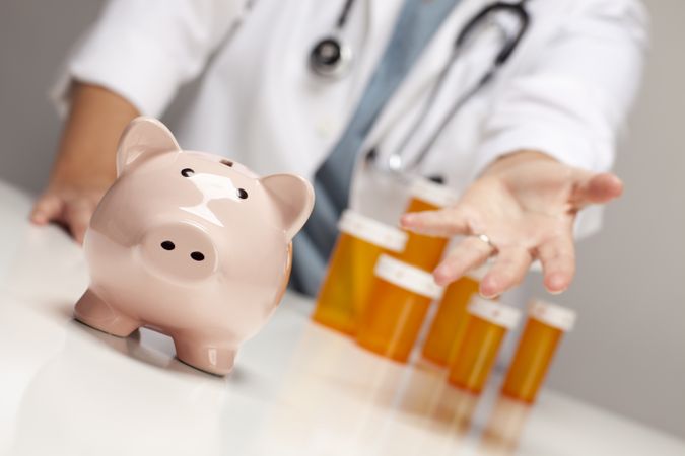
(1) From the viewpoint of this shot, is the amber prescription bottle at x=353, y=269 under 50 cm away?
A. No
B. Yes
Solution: A
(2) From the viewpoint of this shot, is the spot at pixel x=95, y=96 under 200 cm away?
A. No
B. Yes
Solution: B
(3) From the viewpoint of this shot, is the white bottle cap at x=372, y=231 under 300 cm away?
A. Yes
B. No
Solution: A
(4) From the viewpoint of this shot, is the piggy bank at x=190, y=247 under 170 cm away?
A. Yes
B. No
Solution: A
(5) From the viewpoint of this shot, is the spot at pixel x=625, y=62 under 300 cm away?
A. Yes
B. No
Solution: A
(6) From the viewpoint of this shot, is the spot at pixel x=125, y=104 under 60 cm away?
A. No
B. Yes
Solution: A
